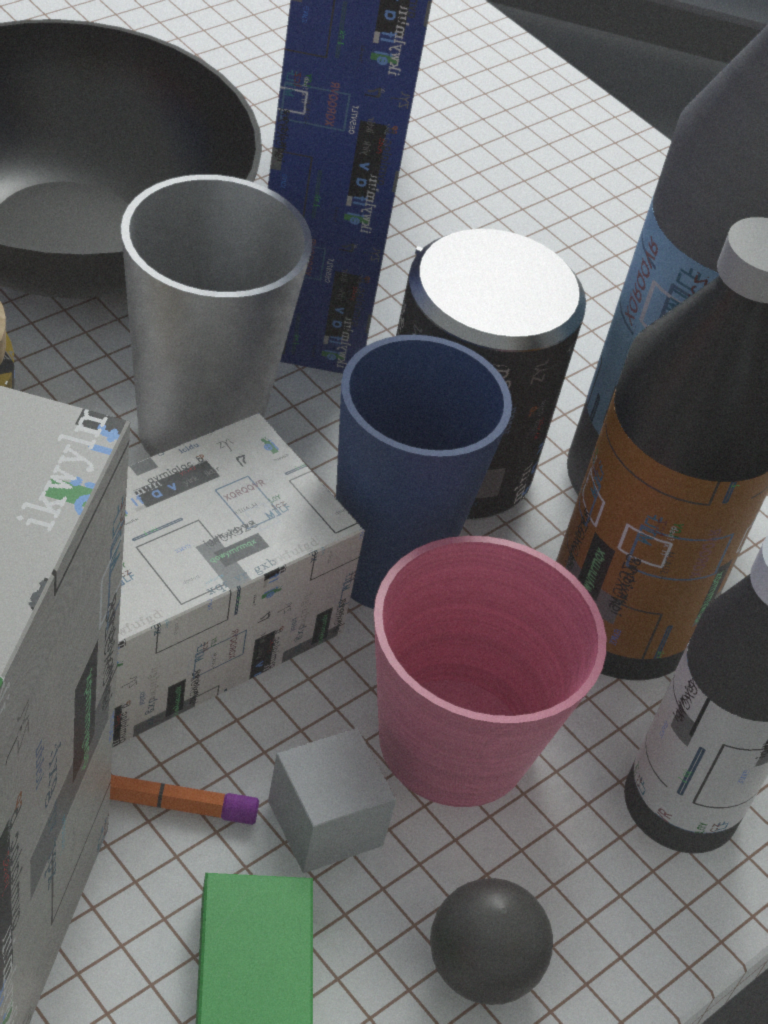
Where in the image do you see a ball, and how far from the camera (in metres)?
[491,941], 0.571 metres

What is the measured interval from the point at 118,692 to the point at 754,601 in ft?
0.75

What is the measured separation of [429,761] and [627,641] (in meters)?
0.11

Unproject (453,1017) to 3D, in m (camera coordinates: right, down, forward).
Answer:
(0.024, 0.177, 0.594)

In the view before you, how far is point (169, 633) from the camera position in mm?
614

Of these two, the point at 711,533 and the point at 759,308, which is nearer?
the point at 759,308

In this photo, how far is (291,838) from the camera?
0.62 m

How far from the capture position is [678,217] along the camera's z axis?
2.143 feet

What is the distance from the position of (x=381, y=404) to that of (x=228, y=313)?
0.07 m

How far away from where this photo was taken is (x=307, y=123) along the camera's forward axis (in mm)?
702

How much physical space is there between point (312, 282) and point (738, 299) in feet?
0.79

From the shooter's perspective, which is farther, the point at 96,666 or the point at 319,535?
the point at 319,535

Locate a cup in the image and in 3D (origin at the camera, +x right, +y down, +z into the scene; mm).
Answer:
(421,413), at (15, -40, 694)

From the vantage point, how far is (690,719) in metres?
0.60

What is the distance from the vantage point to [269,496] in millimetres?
655

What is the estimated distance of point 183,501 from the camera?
25.46 inches

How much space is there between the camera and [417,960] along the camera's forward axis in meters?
0.61

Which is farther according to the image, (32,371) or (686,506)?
(32,371)

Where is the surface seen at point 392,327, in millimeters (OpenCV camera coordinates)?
(4, -90, 831)
